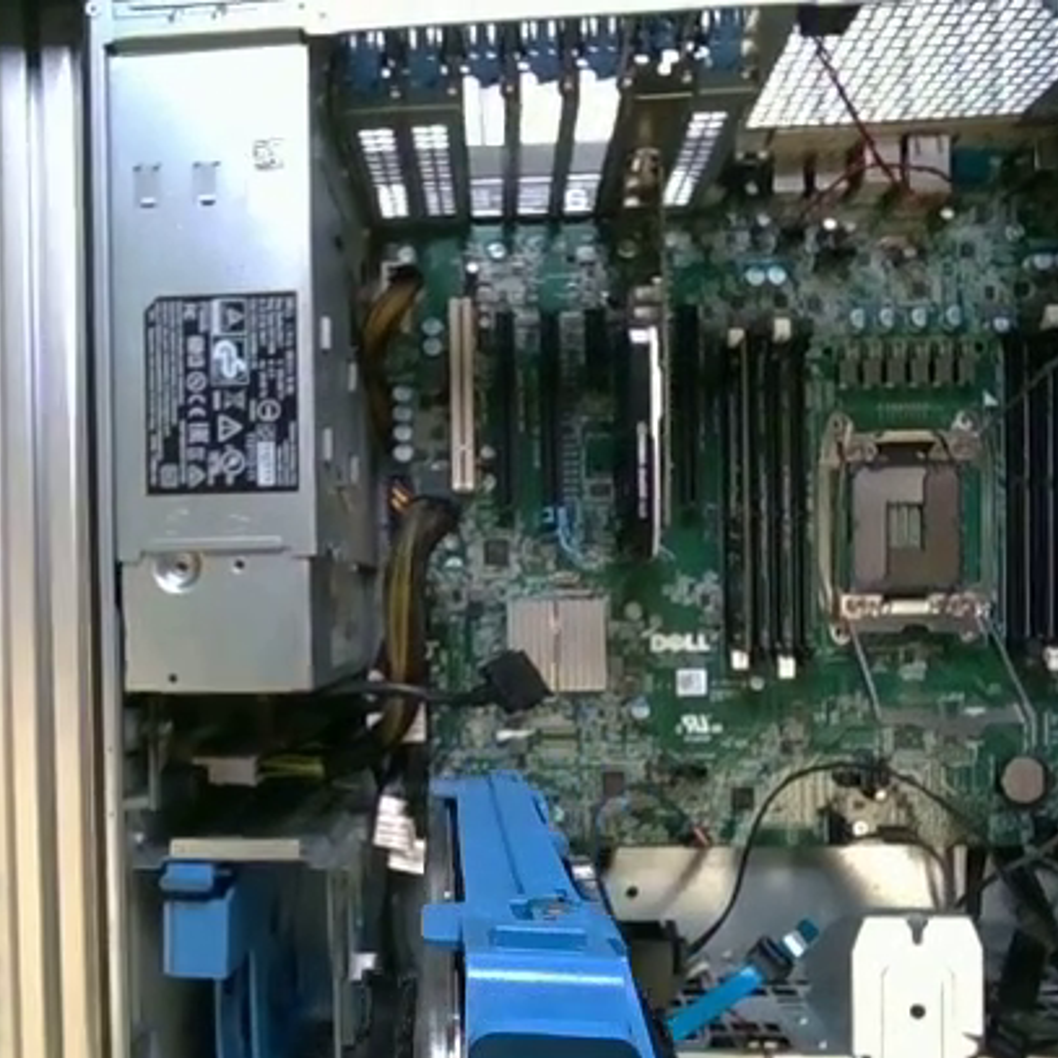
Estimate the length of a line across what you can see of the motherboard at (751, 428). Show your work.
Actual size ~ 27.9 cm
Edges: (748, 197), (758, 810)
Apparent size = sqrt((758 - 748)**2 + (810 - 197)**2) = 613 px
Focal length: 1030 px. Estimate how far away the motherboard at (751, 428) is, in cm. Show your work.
Depth = focal length * actual size / apparent size = 1030 * 27.9 / 613 = 46.9 cm
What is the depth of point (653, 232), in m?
0.407
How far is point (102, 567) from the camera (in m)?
0.332
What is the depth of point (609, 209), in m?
0.457
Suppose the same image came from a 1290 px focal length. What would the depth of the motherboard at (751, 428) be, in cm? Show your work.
Depth = focal length * actual size / apparent size = 1290 * 27.9 / 613 = 58.7 cm
